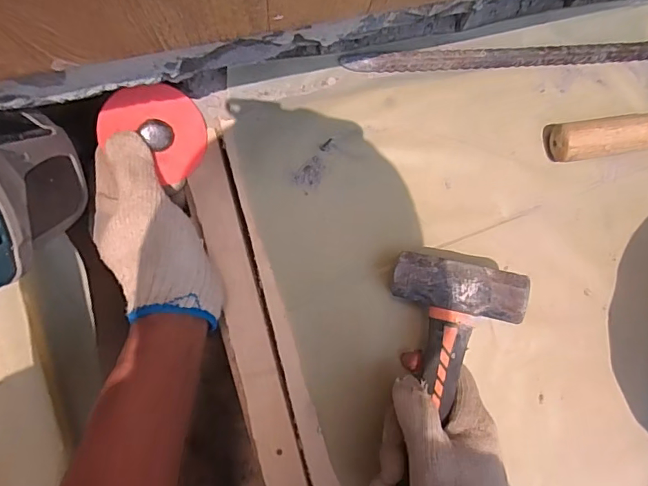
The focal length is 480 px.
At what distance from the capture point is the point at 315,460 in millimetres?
391

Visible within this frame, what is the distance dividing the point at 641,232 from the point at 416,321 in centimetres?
22.6

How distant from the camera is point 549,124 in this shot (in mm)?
414

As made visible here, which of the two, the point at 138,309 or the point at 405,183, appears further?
the point at 405,183

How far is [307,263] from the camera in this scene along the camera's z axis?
0.40 m

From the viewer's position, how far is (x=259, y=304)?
0.40 meters

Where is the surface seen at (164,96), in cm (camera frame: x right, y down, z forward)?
(-12.3, -11.4, 38.3)

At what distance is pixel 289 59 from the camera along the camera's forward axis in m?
0.40

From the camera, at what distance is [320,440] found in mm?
391

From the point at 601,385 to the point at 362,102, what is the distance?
0.33 meters

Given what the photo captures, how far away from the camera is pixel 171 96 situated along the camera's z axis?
0.39 metres

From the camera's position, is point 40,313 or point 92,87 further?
point 40,313

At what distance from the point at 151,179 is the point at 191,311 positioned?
0.10 m

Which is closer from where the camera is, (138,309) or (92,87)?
(92,87)

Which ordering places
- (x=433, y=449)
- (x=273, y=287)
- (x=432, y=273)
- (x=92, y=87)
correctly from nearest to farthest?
(x=92, y=87)
(x=433, y=449)
(x=432, y=273)
(x=273, y=287)

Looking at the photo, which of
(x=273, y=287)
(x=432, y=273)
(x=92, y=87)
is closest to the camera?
(x=92, y=87)

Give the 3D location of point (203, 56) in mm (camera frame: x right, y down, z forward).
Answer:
(-69, -107, 281)

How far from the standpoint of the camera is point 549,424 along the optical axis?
40.2 centimetres

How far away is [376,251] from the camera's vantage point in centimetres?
40.0

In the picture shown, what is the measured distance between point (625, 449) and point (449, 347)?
21.2 centimetres

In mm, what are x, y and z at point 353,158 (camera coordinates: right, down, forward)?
(26, -72, 402)

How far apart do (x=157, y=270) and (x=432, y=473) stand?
23.3cm

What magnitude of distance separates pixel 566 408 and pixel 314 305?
0.788 ft
